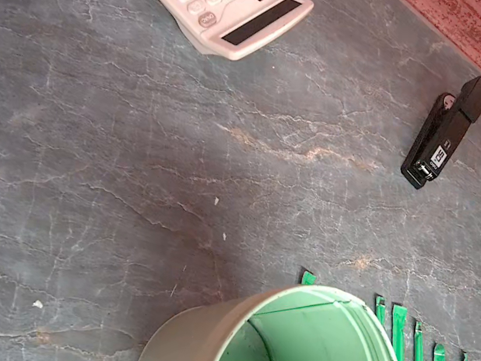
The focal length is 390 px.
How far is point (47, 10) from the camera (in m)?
0.307
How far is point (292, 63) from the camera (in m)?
0.413
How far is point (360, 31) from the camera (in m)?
0.476
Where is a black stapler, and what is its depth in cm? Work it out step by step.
Pixel: (455, 112)
Endpoints: (408, 180), (478, 77)
Apparent size = sqrt((478 - 408)^2 + (180 - 77)^2) = 125 px
Actual size ≈ 14.8 cm
Distance from the camera = focal length * actual size / apparent size = 390 * 14.8 / 125 = 46.2 cm
